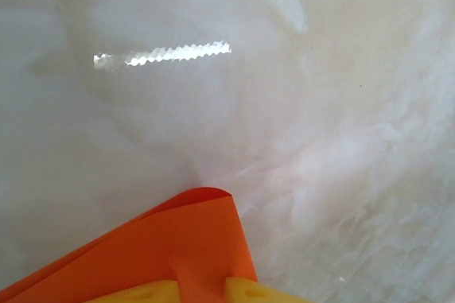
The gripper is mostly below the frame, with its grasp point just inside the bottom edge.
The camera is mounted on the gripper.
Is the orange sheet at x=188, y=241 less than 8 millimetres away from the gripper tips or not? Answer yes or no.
No

